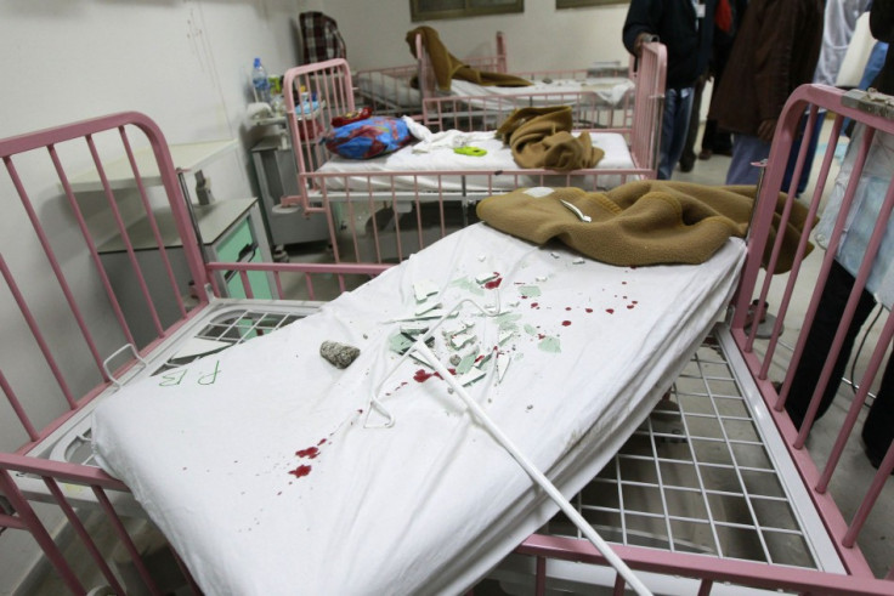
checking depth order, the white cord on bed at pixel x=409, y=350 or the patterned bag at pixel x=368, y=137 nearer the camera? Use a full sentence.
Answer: Of the white cord on bed at pixel x=409, y=350 and the patterned bag at pixel x=368, y=137, the one in front from the camera's view is the white cord on bed.
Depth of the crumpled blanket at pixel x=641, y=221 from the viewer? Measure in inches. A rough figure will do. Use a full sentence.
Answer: The range from the camera to the crumpled blanket at pixel x=641, y=221 is 49 in.
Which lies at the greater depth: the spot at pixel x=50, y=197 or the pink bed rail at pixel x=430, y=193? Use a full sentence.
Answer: Measured from the camera, the farther of the spot at pixel x=50, y=197 and the pink bed rail at pixel x=430, y=193 is the pink bed rail at pixel x=430, y=193.
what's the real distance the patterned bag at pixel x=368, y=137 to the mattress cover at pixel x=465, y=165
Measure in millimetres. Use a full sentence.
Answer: Going straight from the patterned bag at pixel x=368, y=137 to the mattress cover at pixel x=465, y=165 covers 376 mm.
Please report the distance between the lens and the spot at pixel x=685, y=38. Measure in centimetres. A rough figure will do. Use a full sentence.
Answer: From the viewpoint of this photo, the spot at pixel x=685, y=38 is 264 cm away.
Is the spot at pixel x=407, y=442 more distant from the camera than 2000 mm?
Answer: No.
